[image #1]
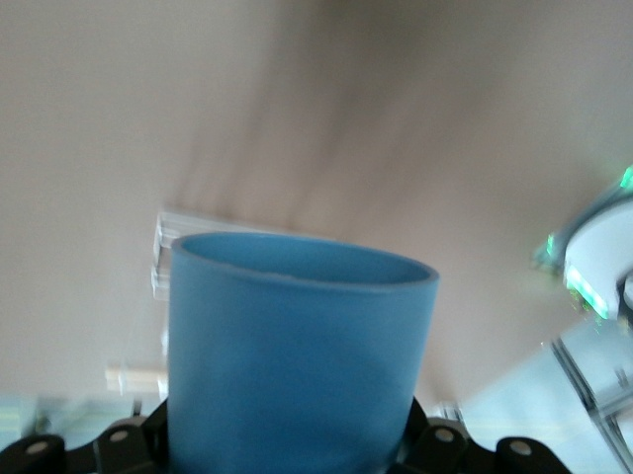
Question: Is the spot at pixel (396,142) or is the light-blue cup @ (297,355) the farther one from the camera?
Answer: the spot at pixel (396,142)

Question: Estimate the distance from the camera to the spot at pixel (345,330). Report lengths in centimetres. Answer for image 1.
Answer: 9.0 cm

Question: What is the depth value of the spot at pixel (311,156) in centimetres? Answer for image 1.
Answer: 41.9 cm

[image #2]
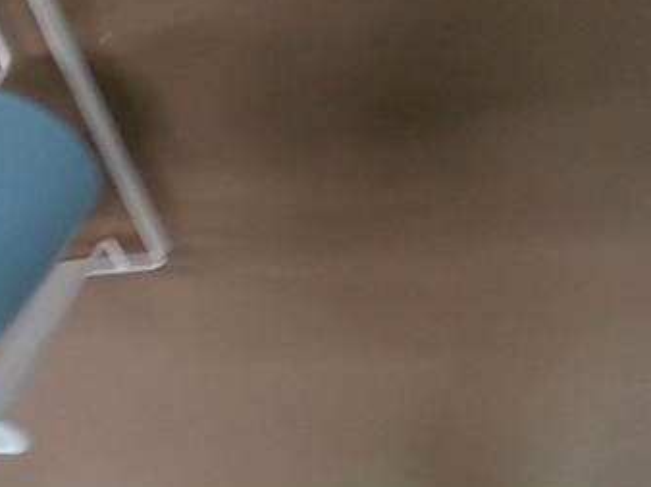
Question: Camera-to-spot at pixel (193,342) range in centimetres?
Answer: 47.4 cm

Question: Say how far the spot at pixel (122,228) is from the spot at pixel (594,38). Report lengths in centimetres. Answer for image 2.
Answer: 25.4 cm

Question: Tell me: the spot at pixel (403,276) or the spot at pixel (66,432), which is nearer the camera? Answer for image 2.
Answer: the spot at pixel (403,276)

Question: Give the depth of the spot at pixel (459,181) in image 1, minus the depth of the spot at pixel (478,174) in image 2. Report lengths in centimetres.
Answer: 10.2 cm

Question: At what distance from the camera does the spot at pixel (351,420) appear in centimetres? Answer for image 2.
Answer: 50.1 cm

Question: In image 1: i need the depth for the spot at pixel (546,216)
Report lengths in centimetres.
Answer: 52.4 cm

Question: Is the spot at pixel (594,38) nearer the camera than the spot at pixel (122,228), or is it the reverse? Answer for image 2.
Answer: the spot at pixel (594,38)

